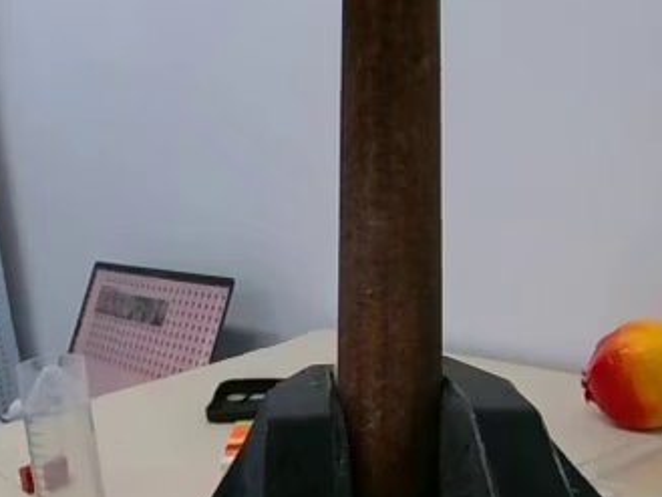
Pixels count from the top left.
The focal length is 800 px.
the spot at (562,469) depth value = 2.8 inches
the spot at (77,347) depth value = 44.3 inches
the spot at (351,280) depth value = 3.5 inches
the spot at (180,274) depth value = 38.7 inches
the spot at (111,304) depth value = 42.8 inches
